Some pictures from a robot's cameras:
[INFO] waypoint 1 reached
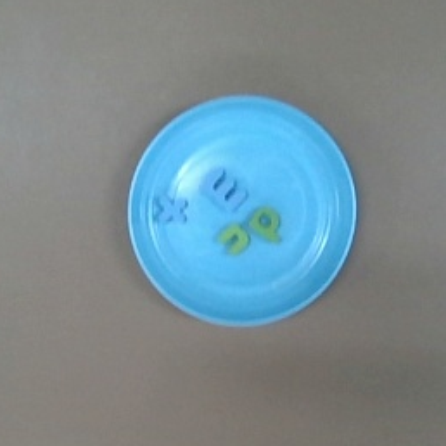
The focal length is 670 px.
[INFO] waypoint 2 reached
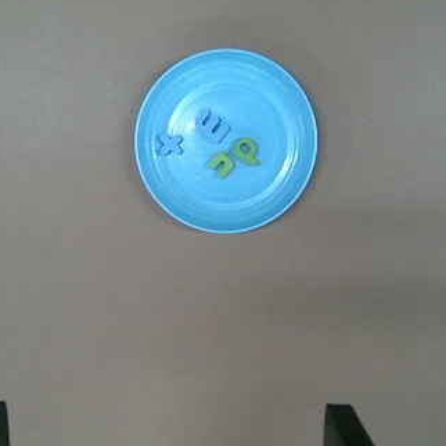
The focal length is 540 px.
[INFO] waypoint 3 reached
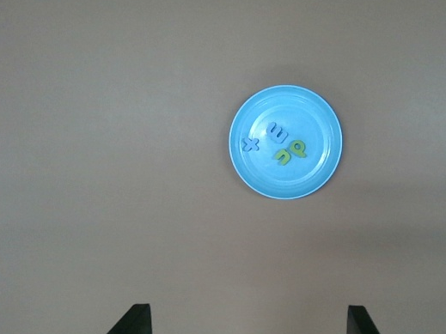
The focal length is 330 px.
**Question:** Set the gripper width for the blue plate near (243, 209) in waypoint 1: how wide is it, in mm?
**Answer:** ~200 millimetres

